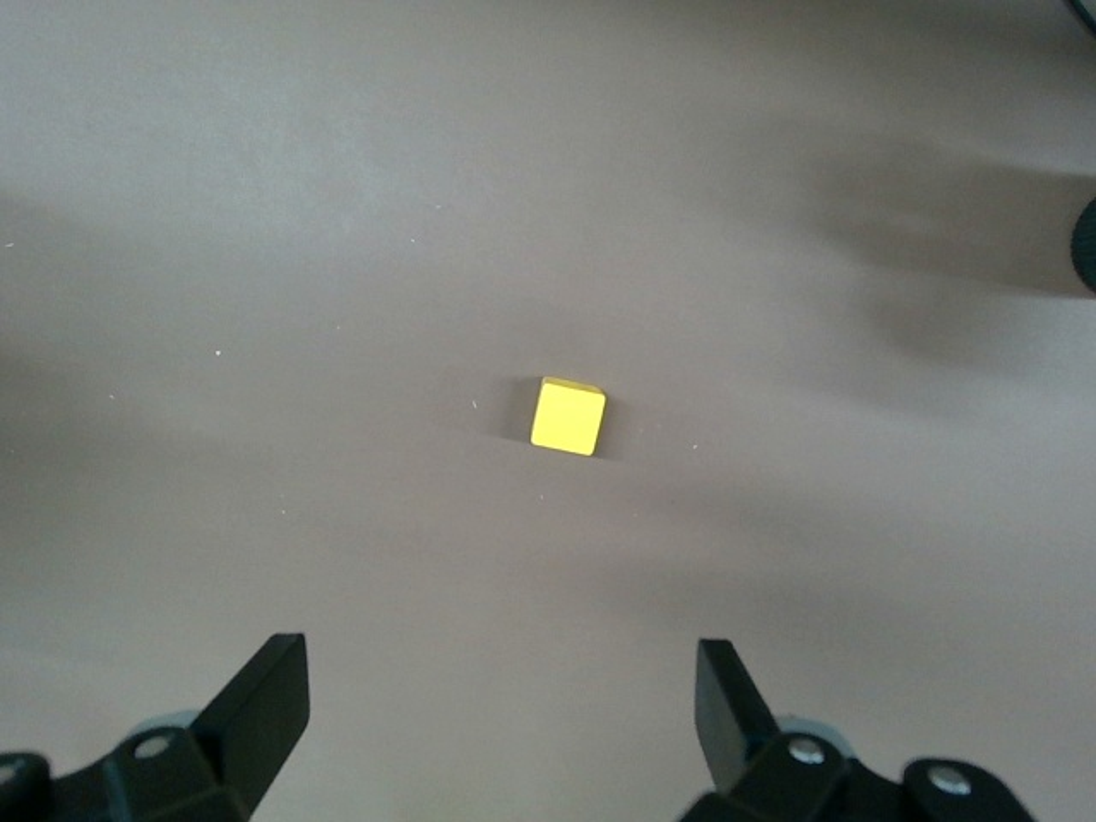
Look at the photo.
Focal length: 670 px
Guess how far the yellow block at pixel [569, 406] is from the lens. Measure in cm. Its depth is about 51.8 centimeters.
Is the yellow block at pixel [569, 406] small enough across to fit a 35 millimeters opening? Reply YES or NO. NO.
